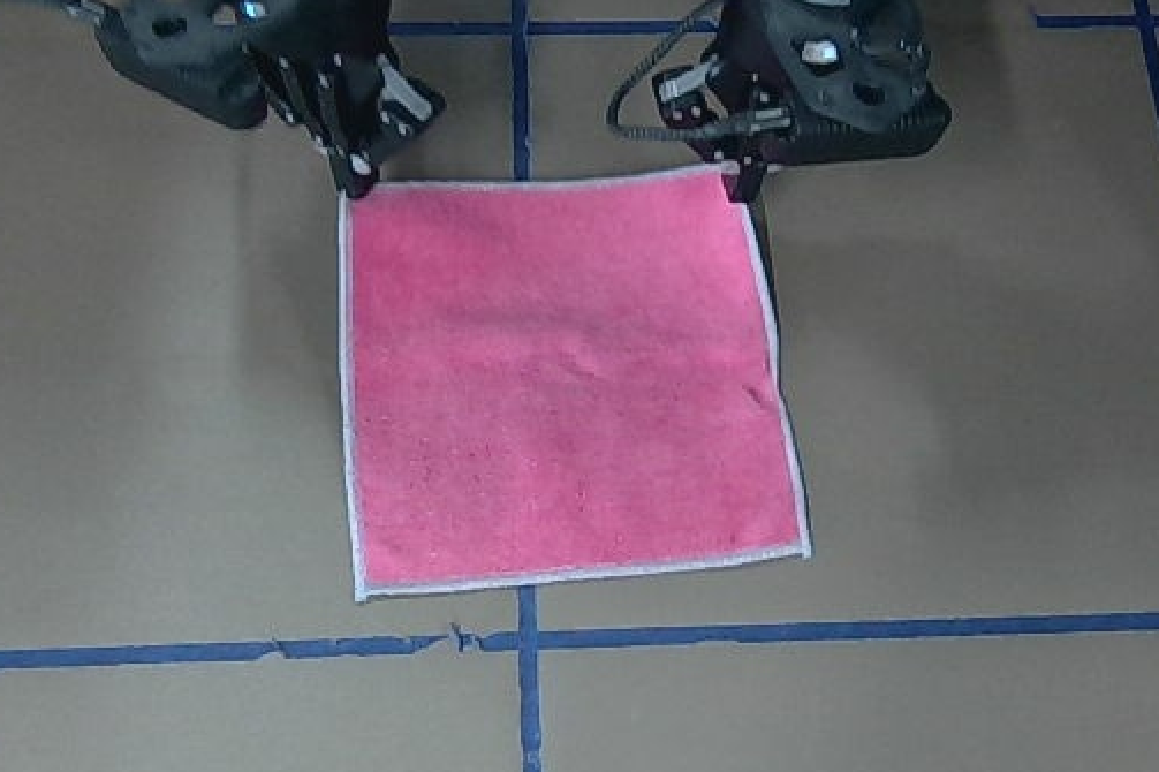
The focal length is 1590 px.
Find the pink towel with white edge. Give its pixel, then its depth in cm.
(563, 379), 89.3 cm
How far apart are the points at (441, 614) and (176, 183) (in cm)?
31.2
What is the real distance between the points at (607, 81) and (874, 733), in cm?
42.9
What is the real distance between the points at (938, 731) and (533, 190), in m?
0.392
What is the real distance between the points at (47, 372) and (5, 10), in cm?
25.8
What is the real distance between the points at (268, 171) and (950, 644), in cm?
47.8
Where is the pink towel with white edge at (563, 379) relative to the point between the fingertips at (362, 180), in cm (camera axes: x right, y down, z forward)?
10.8, 10.7, 2.5
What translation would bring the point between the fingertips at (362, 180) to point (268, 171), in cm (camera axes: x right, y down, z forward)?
-6.8, -1.8, 7.2
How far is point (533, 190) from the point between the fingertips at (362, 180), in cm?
11.8
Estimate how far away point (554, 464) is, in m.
0.870
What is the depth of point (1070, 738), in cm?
82.2
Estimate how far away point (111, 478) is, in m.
0.858
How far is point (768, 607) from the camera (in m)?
0.846
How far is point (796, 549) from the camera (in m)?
0.856
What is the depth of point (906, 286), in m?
0.930
